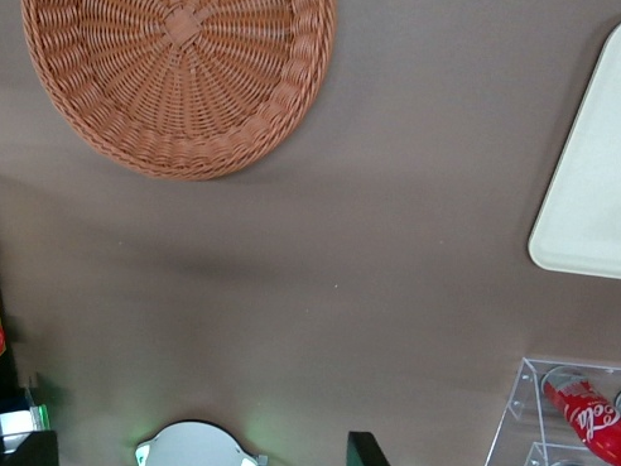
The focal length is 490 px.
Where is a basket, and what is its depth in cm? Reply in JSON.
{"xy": [177, 63], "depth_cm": 50.7}
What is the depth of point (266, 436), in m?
0.73
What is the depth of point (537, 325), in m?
0.60
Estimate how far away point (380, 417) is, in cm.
69.0
